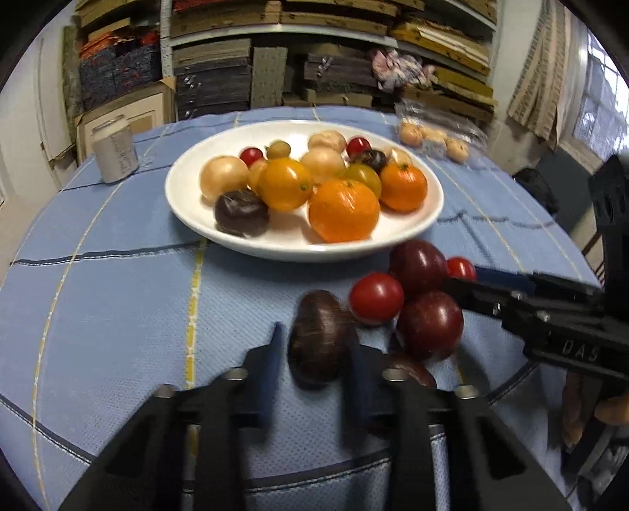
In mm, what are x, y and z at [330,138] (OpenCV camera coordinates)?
(16, -144, 243)

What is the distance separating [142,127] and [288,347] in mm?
1292

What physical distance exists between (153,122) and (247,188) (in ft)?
3.75

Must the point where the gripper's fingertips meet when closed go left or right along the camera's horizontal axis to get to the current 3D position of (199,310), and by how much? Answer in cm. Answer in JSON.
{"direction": "left", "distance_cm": 7.2}

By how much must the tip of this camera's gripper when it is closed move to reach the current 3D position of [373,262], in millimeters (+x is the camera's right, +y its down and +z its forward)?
(42, -38, 43)

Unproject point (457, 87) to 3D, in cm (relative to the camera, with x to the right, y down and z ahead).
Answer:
(80.5, -102.5, 91.2)

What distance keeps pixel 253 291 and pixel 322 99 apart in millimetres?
1242

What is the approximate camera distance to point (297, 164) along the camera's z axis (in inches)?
5.91

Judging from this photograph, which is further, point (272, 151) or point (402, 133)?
point (402, 133)

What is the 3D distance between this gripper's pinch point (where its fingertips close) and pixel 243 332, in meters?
0.04

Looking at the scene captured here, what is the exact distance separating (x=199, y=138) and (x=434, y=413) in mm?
440

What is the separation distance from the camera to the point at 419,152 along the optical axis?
0.35 metres

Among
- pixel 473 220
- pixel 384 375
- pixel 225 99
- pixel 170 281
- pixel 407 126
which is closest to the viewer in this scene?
pixel 384 375

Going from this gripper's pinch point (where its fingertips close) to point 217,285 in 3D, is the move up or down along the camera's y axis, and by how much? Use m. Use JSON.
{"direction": "up", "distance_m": 0.023}

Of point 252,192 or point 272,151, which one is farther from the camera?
point 272,151

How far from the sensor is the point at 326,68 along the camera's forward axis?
0.91 meters

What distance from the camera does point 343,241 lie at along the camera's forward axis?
151 mm

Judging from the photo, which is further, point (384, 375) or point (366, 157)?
point (366, 157)

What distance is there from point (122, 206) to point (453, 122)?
525 millimetres

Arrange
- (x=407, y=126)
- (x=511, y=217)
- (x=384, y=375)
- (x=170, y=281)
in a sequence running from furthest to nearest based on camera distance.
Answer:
1. (x=407, y=126)
2. (x=511, y=217)
3. (x=170, y=281)
4. (x=384, y=375)

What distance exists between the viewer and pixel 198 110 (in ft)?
3.09

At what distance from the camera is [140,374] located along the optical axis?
0.10 m

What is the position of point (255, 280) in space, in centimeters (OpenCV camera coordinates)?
(-4.0, 0.9, 15.6)

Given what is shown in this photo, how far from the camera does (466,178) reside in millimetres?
313

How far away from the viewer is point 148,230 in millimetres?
179

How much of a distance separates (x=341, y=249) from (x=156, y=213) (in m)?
0.19

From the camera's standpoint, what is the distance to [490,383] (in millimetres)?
116
